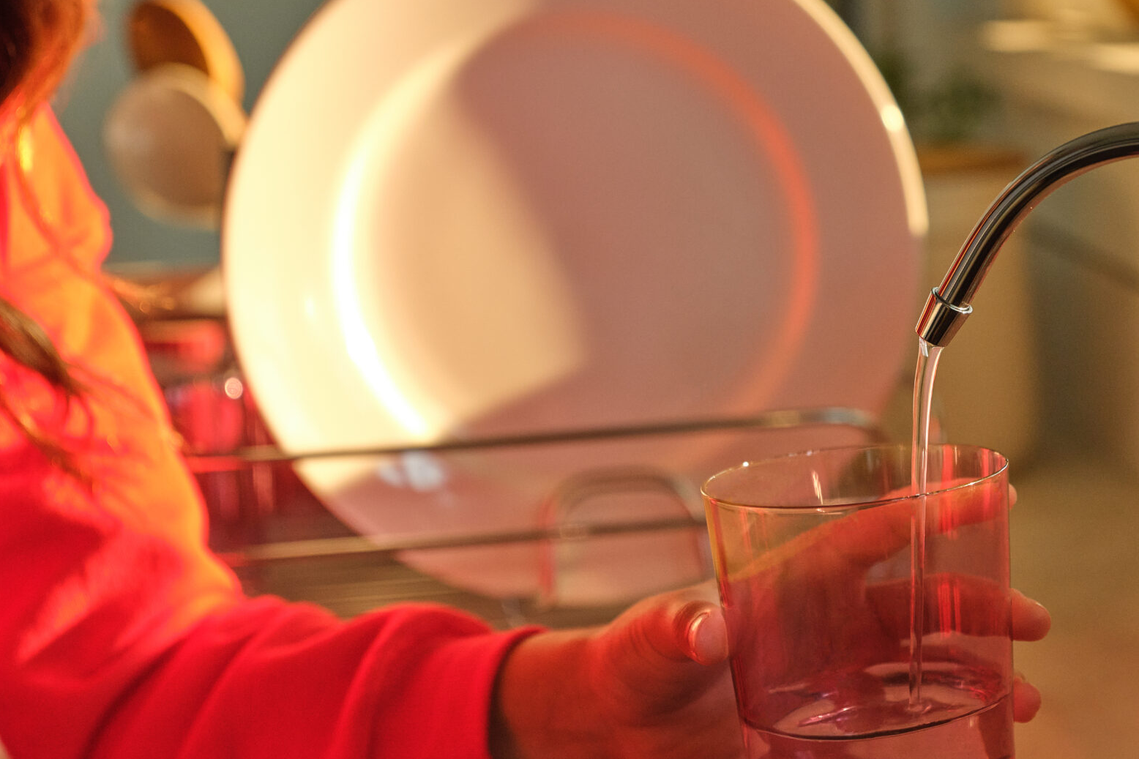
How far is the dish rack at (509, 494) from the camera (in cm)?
96.6
